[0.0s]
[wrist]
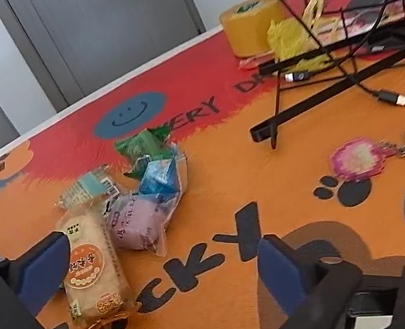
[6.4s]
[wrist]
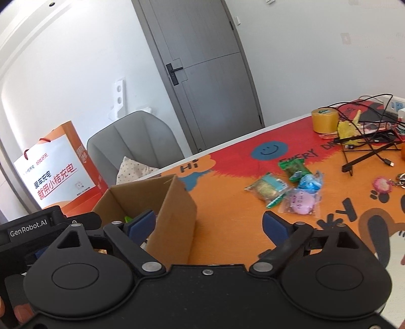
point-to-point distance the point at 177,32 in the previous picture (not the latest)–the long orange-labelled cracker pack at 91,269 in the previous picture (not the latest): 194.0 cm
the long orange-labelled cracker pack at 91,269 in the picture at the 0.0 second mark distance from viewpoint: 25.0 cm
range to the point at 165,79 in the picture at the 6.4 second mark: 171.0 cm
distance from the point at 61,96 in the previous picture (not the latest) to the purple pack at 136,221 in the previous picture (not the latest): 184.2 cm
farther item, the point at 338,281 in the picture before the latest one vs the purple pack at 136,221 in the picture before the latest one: the purple pack at 136,221 in the picture before the latest one
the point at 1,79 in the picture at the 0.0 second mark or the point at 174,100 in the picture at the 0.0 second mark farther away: the point at 1,79 in the picture at the 0.0 second mark
